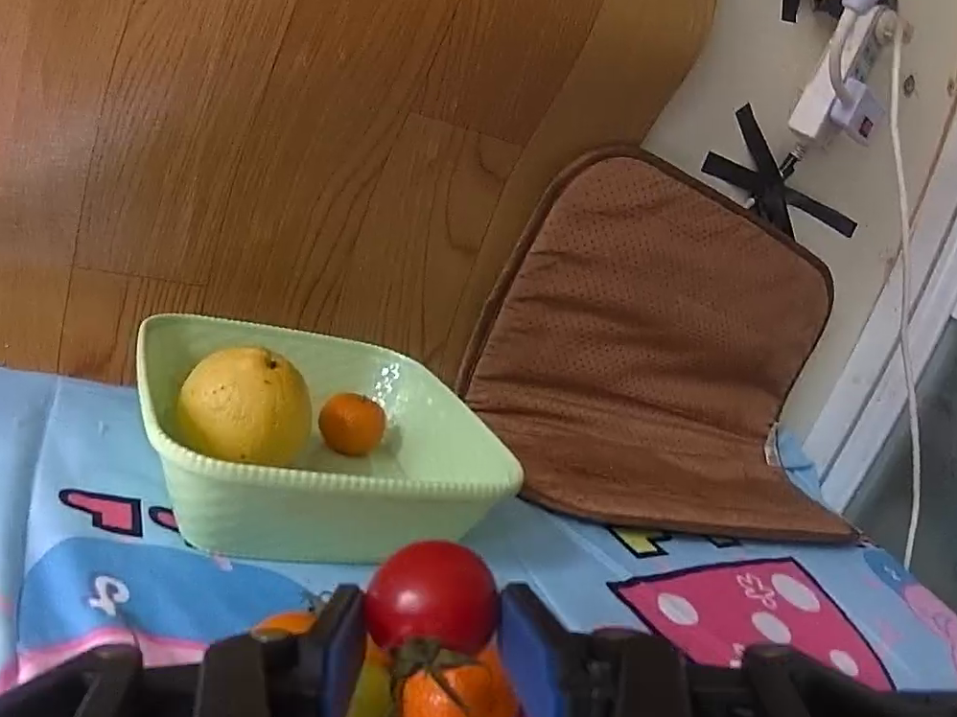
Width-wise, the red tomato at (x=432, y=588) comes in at three centimetres.
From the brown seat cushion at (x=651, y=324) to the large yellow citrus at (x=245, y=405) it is thirty-six centimetres.
